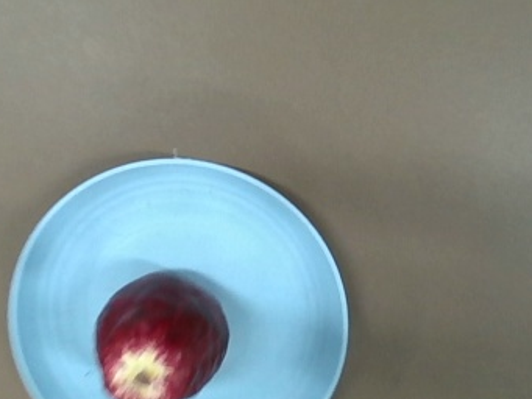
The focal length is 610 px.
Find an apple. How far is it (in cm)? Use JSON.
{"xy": [163, 334], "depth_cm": 29.9}
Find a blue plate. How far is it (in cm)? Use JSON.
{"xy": [205, 220], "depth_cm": 35.9}
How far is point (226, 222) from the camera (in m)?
0.357
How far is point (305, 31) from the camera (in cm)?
33.6
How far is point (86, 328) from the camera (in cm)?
38.0
